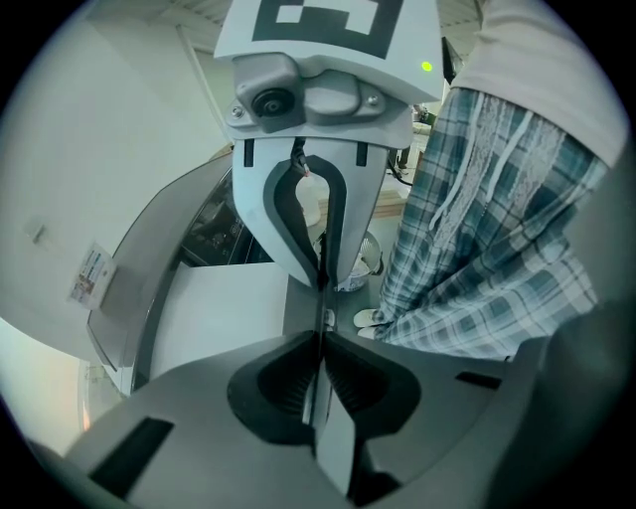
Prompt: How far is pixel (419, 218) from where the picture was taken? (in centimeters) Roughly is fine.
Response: It's roughly 27 centimeters from the lens.

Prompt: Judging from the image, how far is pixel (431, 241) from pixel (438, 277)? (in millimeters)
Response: Around 100 millimeters, point to point.

